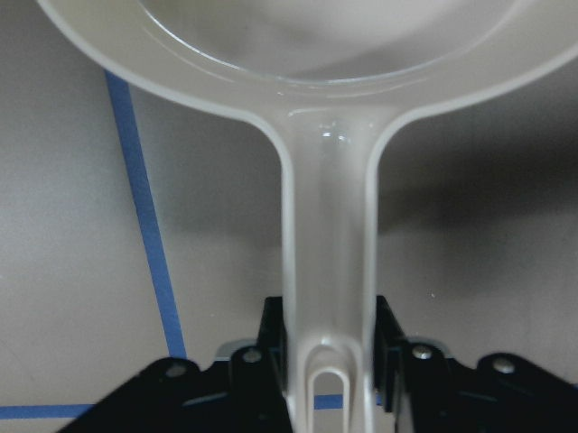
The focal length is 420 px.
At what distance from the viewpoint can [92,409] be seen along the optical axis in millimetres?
88

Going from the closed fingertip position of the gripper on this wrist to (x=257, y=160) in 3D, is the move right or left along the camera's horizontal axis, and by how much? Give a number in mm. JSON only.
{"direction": "left", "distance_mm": 30}

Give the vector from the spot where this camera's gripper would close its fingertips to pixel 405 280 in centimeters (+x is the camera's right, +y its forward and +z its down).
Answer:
(4.4, 5.5, -0.5)

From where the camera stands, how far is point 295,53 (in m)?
0.182

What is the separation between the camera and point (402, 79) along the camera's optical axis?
0.182m

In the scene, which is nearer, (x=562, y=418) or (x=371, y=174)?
(x=562, y=418)

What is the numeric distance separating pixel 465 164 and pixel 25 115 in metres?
0.206

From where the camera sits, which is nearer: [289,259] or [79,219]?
[289,259]

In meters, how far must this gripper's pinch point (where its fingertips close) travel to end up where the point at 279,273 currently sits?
0.061

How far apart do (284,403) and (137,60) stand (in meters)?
0.134

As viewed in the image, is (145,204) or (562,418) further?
(145,204)

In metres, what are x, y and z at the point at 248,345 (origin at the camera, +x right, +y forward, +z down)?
(-0.013, 0.112, 0.035)

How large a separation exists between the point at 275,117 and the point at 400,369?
89mm

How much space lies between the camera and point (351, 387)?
151 millimetres

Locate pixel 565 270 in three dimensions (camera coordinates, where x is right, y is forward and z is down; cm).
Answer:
(13.4, 20.9, 2.7)

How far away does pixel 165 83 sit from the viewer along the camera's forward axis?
15.5cm

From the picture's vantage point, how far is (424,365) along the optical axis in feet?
0.336

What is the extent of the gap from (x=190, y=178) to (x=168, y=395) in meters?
0.125

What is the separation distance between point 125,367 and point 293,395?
0.455 feet

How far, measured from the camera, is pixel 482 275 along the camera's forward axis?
212mm

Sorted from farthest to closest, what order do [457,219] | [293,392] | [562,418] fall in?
[457,219] > [293,392] > [562,418]

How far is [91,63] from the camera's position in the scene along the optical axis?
189 mm

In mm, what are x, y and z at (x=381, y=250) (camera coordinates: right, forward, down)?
(42, 210, 17)

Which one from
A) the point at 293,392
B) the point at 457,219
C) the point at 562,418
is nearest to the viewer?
the point at 562,418

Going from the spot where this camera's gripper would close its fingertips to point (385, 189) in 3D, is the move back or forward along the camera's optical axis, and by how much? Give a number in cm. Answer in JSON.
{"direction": "forward", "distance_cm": 4.1}

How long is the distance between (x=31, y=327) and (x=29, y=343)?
11 millimetres

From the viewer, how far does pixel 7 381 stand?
24.7cm
